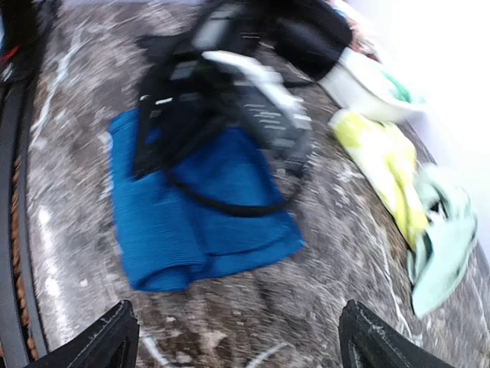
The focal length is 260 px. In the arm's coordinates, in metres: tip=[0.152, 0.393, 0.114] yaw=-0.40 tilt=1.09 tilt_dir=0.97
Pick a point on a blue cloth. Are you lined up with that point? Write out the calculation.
Blue cloth: pixel (176, 241)
Going straight down, the gripper lands at: (189, 328)
Gap right in the picture ≈ -0.020 m
Gap up in the picture ≈ 0.050 m
Picture right, in the arm's axes = (cos(yaw), sin(yaw)) = (cos(-0.40), sin(-0.40)) = (0.921, -0.389)
Picture up, in the arm's axes = (-sin(yaw), cos(yaw)) = (0.389, 0.921)
Move = gap right · picture right + gap up · picture up = -0.020 · (0.921, -0.389) + 0.050 · (0.389, 0.921) = (0.001, 0.054) m
Target = tip + move = (0.152, 0.393) + (0.001, 0.054) = (0.153, 0.447) m
Length of the move = √(0.001² + 0.054²) = 0.054 m
Lined up (within 0.02 m)? 0.054 ≥ 0.02, so no
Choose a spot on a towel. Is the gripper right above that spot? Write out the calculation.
Towel: pixel (383, 153)
Going straight down, the gripper lands at: (189, 328)
Gap right in the picture ≈ 0.257 m
Gap up in the picture ≈ 0.224 m
Picture right, in the arm's axes = (cos(yaw), sin(yaw)) = (cos(-0.40), sin(-0.40)) = (0.921, -0.389)
Picture up, in the arm's axes = (-sin(yaw), cos(yaw)) = (0.389, 0.921)
Move = gap right · picture right + gap up · picture up = 0.257 · (0.921, -0.389) + 0.224 · (0.389, 0.921) = (0.324, 0.106) m
Target = tip + move = (0.152, 0.393) + (0.324, 0.106) = (0.476, 0.499) m
Length of the move = √(0.324² + 0.106²) = 0.341 m
Lined up (within 0.02 m)? 0.341 ≥ 0.02, so no
